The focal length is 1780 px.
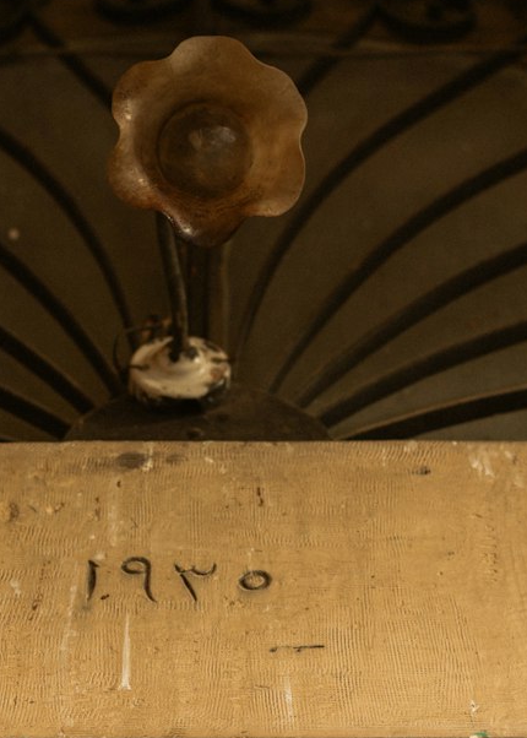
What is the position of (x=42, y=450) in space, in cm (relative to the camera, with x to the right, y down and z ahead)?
(-24, 9, 190)

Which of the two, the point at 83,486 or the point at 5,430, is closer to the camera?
the point at 83,486

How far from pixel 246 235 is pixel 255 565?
0.85 m

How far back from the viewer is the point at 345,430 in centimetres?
224

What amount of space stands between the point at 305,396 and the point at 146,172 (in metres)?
0.54

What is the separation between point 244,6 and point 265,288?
2.06ft

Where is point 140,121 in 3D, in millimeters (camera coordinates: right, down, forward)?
(-128, -257, 1857)

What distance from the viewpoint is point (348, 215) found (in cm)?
255

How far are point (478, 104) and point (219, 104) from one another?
937mm

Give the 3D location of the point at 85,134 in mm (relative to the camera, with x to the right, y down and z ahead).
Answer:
(-269, -354, 2684)

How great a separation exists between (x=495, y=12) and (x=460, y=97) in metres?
0.21

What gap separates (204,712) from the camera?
1623mm

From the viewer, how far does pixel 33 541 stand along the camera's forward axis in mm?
1796

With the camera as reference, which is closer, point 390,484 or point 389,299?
point 390,484

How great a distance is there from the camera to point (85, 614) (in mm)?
1717

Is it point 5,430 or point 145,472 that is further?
point 5,430

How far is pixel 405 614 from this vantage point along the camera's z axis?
5.66 feet

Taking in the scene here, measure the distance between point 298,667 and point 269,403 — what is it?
567 mm

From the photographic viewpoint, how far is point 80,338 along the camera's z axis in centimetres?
237

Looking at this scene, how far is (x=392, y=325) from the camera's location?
2.38m

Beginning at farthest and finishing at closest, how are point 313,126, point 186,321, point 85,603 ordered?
point 313,126, point 186,321, point 85,603

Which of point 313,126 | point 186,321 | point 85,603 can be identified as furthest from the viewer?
point 313,126

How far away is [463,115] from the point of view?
2.70 metres
